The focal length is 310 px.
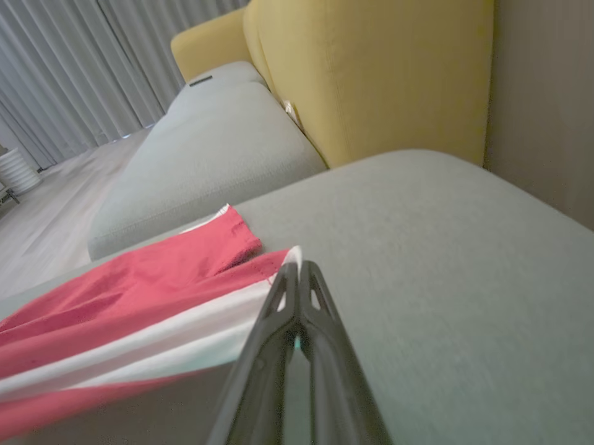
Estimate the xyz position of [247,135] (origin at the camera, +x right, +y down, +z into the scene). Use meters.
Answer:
(-0.128, -0.221, 0.799)

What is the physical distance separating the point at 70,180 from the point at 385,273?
324.3 cm

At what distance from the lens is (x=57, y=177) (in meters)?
2.974

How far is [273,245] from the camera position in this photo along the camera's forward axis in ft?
1.132

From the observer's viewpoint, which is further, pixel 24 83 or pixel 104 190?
pixel 24 83

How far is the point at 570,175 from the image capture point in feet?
1.622

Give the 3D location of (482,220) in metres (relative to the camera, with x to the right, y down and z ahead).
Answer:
(0.181, -0.002, 0.297)

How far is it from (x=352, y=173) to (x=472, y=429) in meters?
0.345

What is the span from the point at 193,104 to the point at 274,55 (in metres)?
0.461

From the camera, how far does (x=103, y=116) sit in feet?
11.479

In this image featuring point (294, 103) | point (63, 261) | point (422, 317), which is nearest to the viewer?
point (422, 317)

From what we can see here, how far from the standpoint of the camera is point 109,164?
2.709 meters

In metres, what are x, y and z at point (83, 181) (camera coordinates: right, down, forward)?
(-1.763, -0.341, 2.513)

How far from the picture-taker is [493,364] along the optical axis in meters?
0.188

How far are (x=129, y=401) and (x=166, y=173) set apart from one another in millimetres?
599

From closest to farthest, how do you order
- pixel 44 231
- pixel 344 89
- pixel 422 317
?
pixel 422 317 → pixel 344 89 → pixel 44 231

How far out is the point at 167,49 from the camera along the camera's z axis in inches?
130.43

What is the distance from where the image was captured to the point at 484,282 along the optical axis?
0.781 ft

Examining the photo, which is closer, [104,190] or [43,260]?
[43,260]

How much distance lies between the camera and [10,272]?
1.507 metres

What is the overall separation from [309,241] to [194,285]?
129 mm

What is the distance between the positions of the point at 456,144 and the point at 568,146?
0.176 m

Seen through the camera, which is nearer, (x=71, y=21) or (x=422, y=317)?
(x=422, y=317)
